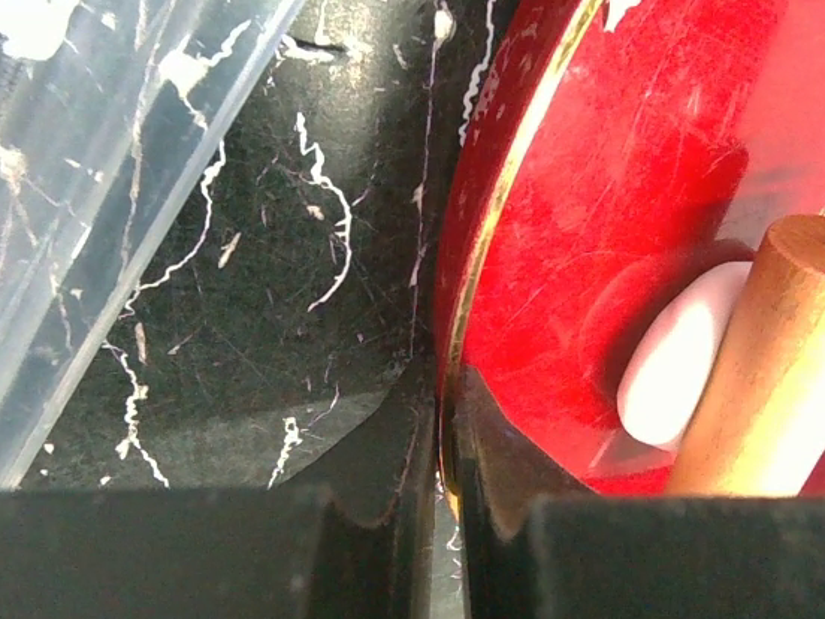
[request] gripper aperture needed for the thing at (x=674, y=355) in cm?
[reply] 1.7 centimetres
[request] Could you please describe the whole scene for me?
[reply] A red dish with a gold-coloured rim sits on a dark, marble-patterned surface, with a rounded white object and a wooden cylinder in it. A clear, see-through item lies at the upper left. The dark jaws of a gripper are at the bottom, by the dish's rim.
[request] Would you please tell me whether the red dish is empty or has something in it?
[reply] The red dish has something in it.
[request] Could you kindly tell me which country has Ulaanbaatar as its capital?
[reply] Mongolia
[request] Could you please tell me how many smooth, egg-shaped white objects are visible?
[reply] Just one
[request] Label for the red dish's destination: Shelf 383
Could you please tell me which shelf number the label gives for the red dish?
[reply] The label gives shelf 383.
